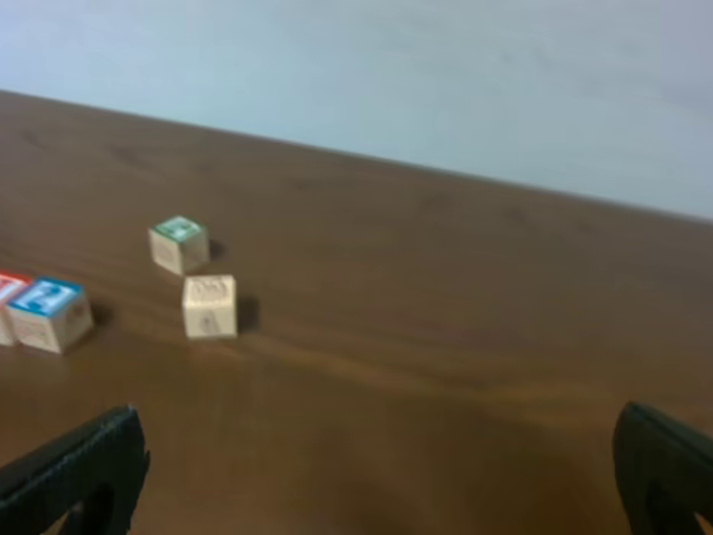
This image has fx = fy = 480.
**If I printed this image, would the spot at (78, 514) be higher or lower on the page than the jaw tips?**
lower

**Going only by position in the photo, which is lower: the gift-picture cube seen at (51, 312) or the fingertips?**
the fingertips

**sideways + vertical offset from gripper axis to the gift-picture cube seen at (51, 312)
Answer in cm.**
18.4 centimetres left, 6.7 centimetres down

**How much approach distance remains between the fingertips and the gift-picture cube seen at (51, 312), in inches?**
6.4 inches

